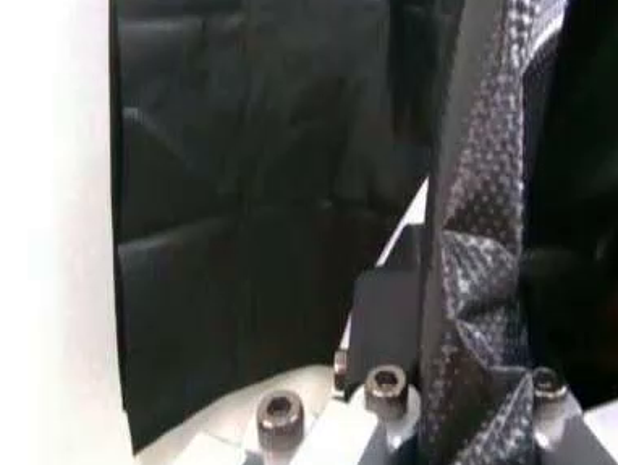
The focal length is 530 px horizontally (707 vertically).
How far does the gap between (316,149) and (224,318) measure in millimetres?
111

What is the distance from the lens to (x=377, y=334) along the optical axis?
108mm

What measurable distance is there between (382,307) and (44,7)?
295 millimetres

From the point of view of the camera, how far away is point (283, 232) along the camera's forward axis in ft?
1.273

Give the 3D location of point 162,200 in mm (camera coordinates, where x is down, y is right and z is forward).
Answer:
(-14, -86, 332)

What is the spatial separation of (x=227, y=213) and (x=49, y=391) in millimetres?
165

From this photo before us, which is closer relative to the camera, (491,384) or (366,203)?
(491,384)

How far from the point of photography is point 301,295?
41.9 centimetres

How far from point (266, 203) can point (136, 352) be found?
11.0 centimetres

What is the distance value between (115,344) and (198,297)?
0.083m

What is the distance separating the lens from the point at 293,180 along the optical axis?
0.380m

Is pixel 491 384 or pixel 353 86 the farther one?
pixel 353 86

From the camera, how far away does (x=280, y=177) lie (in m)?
0.373

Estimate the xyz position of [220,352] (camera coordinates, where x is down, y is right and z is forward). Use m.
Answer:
(0.065, -0.062, 0.391)

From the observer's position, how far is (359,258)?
1.397 ft

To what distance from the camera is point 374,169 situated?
0.402 meters

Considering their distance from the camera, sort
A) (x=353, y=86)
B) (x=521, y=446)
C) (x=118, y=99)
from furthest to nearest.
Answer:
(x=353, y=86)
(x=118, y=99)
(x=521, y=446)

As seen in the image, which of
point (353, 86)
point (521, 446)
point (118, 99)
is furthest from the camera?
point (353, 86)

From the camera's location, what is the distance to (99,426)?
0.418 meters

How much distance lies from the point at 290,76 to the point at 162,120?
0.288 ft

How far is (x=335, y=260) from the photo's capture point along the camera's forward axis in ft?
1.385

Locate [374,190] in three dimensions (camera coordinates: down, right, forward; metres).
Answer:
(-0.024, 0.052, 0.406)

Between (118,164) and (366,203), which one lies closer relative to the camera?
(118,164)
